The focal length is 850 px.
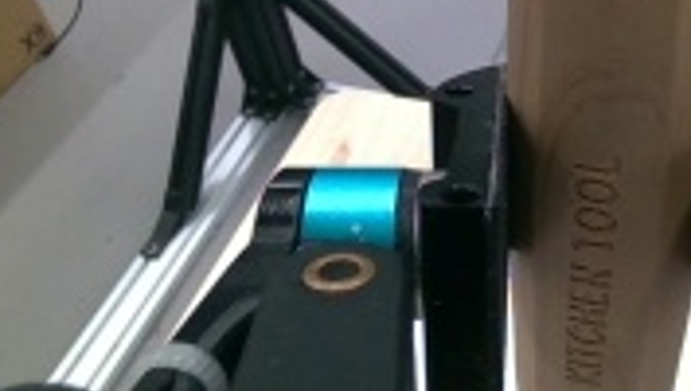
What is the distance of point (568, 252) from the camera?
9.6 centimetres

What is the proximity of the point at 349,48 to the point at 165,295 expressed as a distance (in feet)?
1.538

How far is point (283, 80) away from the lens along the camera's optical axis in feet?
4.873

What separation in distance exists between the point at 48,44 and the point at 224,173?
57.9cm

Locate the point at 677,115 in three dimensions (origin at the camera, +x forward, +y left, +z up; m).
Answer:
(0.084, -0.035, 0.008)

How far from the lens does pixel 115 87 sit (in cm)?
168.1

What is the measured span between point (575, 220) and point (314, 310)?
3.7 centimetres

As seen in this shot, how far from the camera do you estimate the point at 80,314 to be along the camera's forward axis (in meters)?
1.345

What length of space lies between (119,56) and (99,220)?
417 millimetres

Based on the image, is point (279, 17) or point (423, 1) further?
point (423, 1)

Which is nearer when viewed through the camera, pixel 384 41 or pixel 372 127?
pixel 372 127

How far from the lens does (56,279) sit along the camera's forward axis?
4.592 ft

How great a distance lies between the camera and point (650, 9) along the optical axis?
3.14 inches

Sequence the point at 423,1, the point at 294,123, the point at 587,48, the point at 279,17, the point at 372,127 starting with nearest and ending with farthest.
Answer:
the point at 587,48, the point at 372,127, the point at 279,17, the point at 294,123, the point at 423,1

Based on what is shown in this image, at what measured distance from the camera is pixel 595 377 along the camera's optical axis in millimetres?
110

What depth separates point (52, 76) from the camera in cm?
174.0

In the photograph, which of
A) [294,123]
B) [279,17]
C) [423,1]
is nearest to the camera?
[279,17]

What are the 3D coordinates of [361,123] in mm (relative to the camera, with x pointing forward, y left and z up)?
(627, -13, 53)

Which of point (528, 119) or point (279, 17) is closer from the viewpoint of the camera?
point (528, 119)

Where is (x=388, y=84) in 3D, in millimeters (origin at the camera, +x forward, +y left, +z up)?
(1435, -75, 188)

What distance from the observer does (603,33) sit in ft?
0.270

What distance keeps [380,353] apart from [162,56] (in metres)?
1.709
